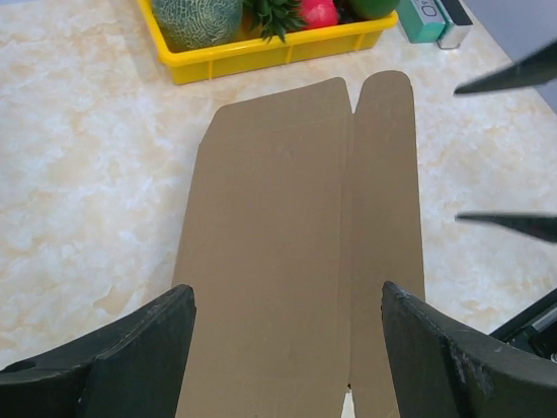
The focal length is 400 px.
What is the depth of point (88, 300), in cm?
42.8
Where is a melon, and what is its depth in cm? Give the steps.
Pixel: (191, 22)
Edges: (159, 24), (240, 24)
Span in pixels = 240 − 159 = 81 px
Real span ≈ 10.5 cm
Depth = focal length × real span ÷ span in pixels = 400 × 10.5 ÷ 81 = 51.9 cm
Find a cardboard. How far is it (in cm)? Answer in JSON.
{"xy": [302, 220], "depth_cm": 36.3}
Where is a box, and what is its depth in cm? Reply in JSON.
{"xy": [248, 53], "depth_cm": 54.5}
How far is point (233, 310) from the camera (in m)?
0.36
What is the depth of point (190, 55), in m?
0.50
